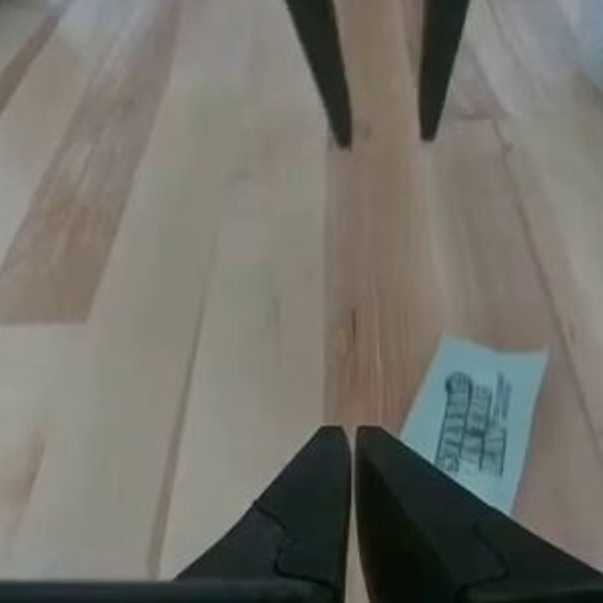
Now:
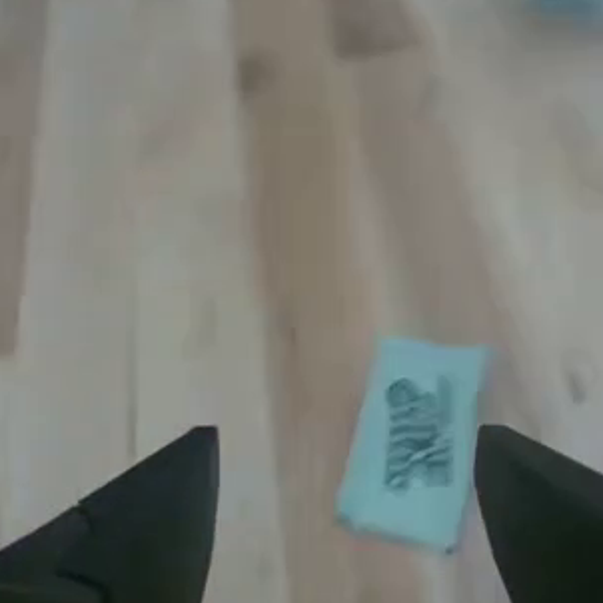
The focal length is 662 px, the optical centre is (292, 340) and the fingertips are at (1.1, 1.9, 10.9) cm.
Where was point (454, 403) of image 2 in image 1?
[511, 401]
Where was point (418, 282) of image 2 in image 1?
[484, 297]
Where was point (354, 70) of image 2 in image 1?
[438, 132]
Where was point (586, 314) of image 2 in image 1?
out of view
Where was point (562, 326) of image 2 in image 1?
out of view
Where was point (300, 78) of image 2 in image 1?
[388, 134]
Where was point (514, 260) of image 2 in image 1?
[581, 289]
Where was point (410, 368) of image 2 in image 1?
[470, 365]
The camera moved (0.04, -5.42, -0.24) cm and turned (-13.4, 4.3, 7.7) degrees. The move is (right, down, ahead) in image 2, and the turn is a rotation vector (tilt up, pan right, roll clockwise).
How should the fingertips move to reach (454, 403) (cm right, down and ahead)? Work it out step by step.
Match in image 1: (511, 401)
Lens distortion: small
With the camera's turn undone = (511, 401) rotated by (13.4, -4.3, -7.7) degrees = (455, 220)
Shift in y = 220 - 403 = -183 px
Pixels from centre = 220 - 340 = -120 px
Depth = (focal length * move down - pixels from centre * move ahead) / shift = (662 * (-5.42) - (-120) * (-0.24)) / (-183) = (-3588.04 - 28.8) / (-183) = -3616.84 / (-183) = 19.8 cm
Right of the camera = (x - centre x) * depth / focal length = (454 - 292) * 19.8 / 662 = 4.8 cm
Down from the camera = (y - centre y) * depth / focal length = (403 - 340) * 19.8 / 662 = 1.9 cm
Offset = (right, down, depth) - fingertips = (4.8, 1.9, 19.8) - (1.1, 1.9, 10.9) = (3.7, 0.0, 8.9) cm
Between the fingers? no
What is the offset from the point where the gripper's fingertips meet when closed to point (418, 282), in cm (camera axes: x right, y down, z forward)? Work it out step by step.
Match in image 1: (484, 297)
Lens distortion: small
With the camera's turn undone = (484, 297) rotated by (13.4, -4.3, -7.7) degrees = (421, 116)
Shift in y = 116 - 282 = -166 px
Pixels from centre = 116 - 340 = -224 px
Depth = (focal length * move down - pixels from centre * move ahead) / shift = (662 * (-5.42) - (-224) * (-0.24)) / (-166) = (-3588.04 - 53.76) / (-166) = -3641.8 / (-166) = 21.9 cm
Right of the camera = (x - centre x) * depth / focal length = (418 - 292) * 21.9 / 662 = 4.2 cm
Down from the camera = (y - centre y) * depth / focal length = (282 - 340) * 21.9 / 662 = -1.9 cm
Offset = (right, down, depth) - fingertips = (4.2, -1.9, 21.9) - (1.1, 1.9, 10.9) = (3.1, -3.8, 11.0) cm
Between the fingers? no
